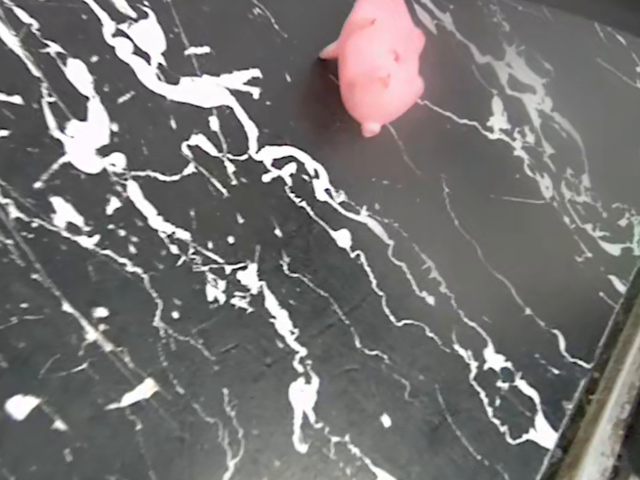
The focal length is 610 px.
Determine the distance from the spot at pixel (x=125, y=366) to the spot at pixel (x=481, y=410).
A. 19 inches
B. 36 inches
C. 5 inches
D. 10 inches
C.
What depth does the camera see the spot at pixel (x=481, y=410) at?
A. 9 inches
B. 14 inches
A.
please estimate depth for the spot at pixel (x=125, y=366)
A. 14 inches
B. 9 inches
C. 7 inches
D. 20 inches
C.
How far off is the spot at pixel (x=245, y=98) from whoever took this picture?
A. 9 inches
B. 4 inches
A.
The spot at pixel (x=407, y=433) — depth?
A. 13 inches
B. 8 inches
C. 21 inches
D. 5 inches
B.
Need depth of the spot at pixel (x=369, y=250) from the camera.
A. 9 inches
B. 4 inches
A.
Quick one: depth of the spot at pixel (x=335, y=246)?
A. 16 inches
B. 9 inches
B.
